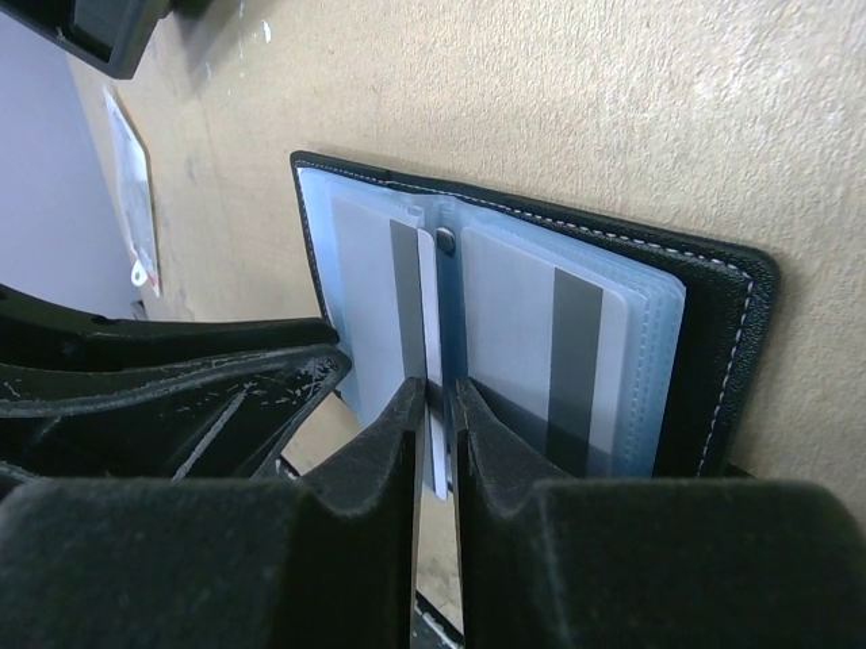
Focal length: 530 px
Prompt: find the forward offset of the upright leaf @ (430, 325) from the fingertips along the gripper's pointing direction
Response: 0.006 metres

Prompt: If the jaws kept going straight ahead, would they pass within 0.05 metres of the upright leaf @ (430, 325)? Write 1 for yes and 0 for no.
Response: 1

